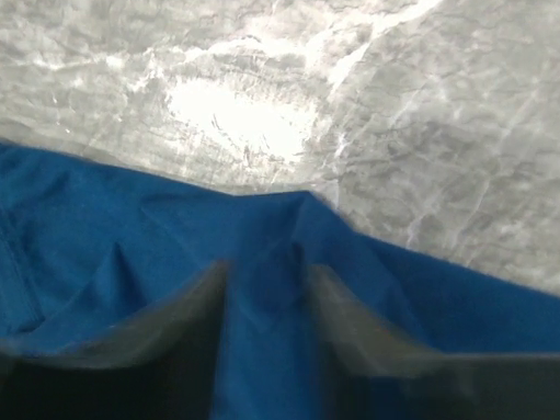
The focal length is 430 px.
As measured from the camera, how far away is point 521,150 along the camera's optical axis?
17.7 centimetres

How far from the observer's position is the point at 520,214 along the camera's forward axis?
0.180m

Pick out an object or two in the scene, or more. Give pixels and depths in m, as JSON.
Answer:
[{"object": "blue cloth", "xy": [102, 230], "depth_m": 0.195}]

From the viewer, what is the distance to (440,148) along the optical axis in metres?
0.181

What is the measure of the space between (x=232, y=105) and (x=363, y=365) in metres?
0.146

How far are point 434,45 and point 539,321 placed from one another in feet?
0.408

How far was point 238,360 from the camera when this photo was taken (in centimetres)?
19.4

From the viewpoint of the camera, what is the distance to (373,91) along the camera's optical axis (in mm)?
181

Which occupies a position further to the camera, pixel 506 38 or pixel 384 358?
pixel 506 38

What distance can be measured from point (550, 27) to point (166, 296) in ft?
0.649

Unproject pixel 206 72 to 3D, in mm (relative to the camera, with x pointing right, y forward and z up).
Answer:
(-32, 188, 59)

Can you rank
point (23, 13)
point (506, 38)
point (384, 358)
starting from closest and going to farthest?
point (384, 358), point (506, 38), point (23, 13)

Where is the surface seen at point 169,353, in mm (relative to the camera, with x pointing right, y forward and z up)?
(-21, 80, -27)

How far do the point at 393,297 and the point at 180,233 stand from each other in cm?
9.6

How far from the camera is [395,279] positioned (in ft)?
0.608

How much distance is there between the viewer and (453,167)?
18.1 cm

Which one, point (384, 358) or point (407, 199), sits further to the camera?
point (407, 199)

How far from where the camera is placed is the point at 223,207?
0.187 meters
